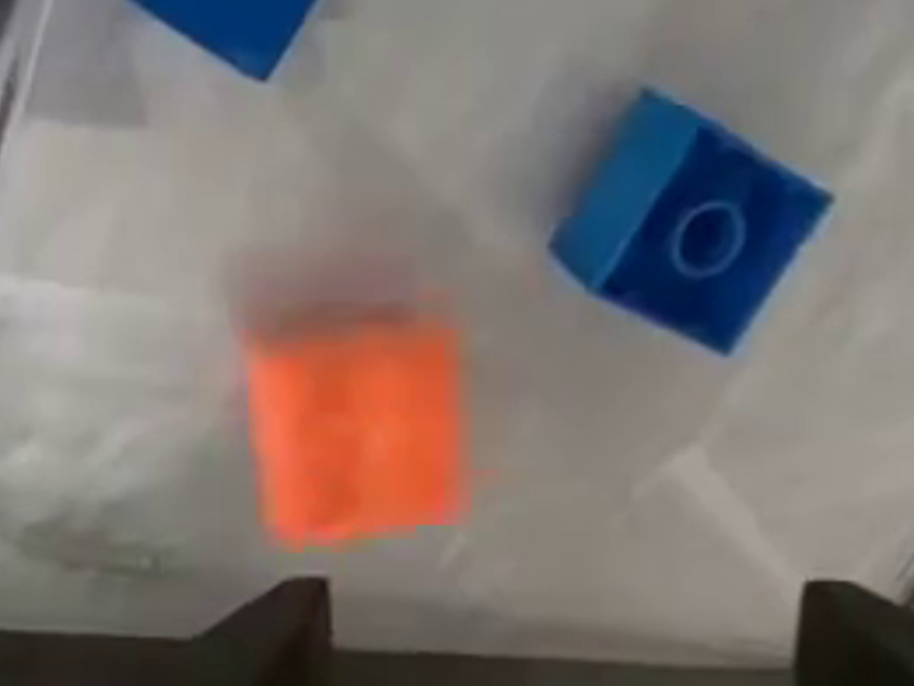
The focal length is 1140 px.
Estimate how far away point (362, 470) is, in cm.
21.0
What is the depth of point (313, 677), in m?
0.098
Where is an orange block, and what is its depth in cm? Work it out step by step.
Pixel: (351, 386)
Edges: (348, 322), (369, 534)
Size in pixels = √((369 − 348)² + (534 − 322)²) = 213 px
Real size ≈ 4.0 cm
Distance = focal length × real size / size in pixels = 1140 × 4.0 / 213 = 21.4 cm
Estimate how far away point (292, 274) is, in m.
0.203
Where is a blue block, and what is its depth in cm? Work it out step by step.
Pixel: (684, 232)
Edges: (596, 172), (776, 280)
Size in pixels = √((776 − 596)² + (280 − 172)²) = 210 px
Real size ≈ 3.6 cm
Distance = focal length × real size / size in pixels = 1140 × 3.6 / 210 = 19.5 cm
